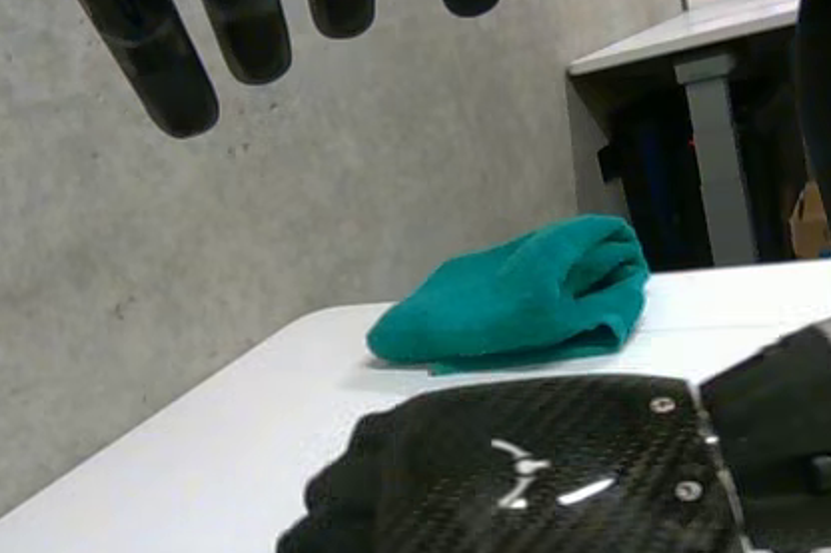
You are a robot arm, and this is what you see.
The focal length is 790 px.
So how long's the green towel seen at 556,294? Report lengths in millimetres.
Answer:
Best guess, 222 mm.
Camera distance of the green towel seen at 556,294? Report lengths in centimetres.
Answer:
Somewhere near 58.7 cm.
